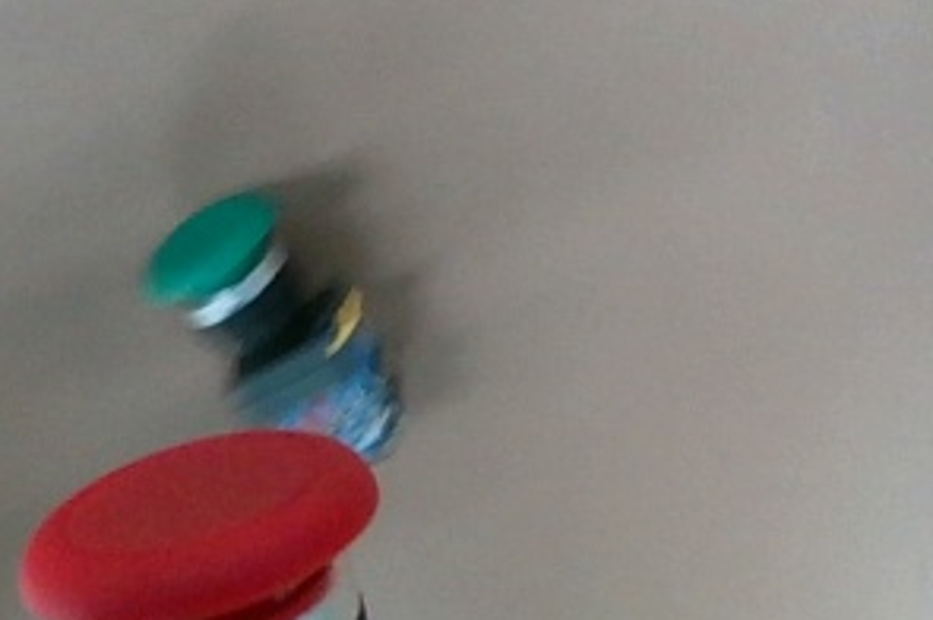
I'm wondering how far the red cap near [197, 545] is from the green button near [219, 245].
a) 34.0 inches
b) 8.1 inches
c) 69.7 inches
d) 16.6 inches
Answer: b
Tell me the distance between the camera and the green button near [219, 245].
a) 24.9 inches
b) 6.5 inches
c) 12.7 inches
Answer: c
Looking at this picture, how long is the green button near [219, 245]?
a) 1.5 inches
b) 3.2 inches
Answer: a
